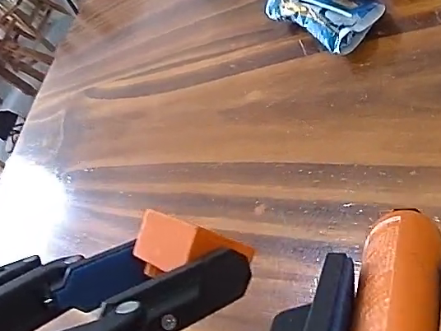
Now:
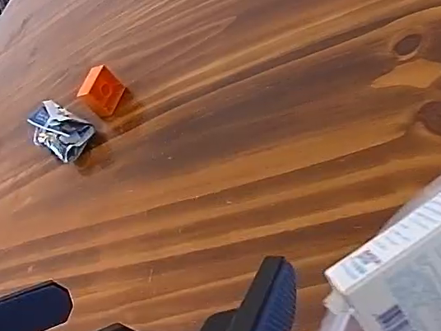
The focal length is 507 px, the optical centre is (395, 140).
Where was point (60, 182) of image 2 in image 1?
[316, 79]
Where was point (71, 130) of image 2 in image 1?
[350, 7]
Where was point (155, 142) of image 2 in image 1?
out of view
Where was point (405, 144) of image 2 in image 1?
out of view
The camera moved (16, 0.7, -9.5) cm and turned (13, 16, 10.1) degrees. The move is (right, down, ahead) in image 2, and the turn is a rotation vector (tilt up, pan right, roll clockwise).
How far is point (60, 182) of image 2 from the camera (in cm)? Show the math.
Same point in image 1: (316, 79)
Lens distortion: too large to triangulate
Depth: about 35.1 cm
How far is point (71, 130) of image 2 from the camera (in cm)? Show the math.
Same point in image 1: (350, 7)
Lens distortion: too large to triangulate
Depth: about 34.8 cm
